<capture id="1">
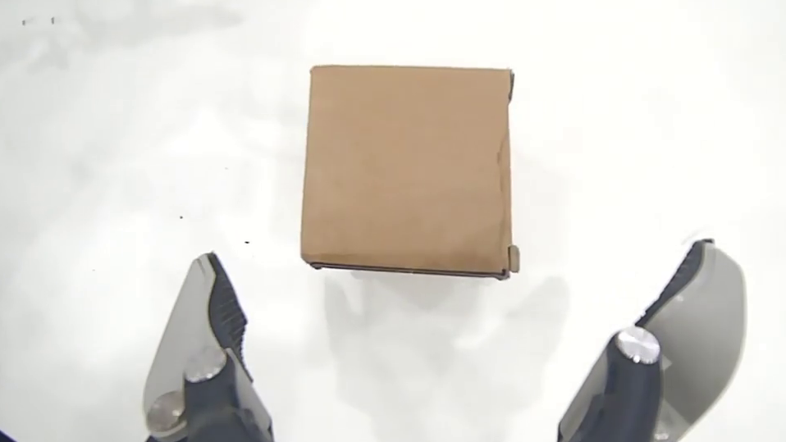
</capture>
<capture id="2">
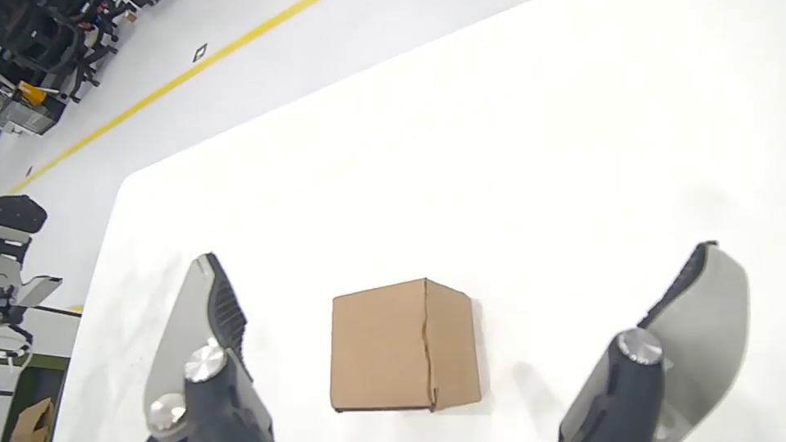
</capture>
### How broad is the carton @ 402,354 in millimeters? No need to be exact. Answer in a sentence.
The width of the carton @ 402,354 is 112 mm.

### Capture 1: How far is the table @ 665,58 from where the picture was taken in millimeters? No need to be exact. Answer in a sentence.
The range from the camera to the table @ 665,58 is 241 mm.

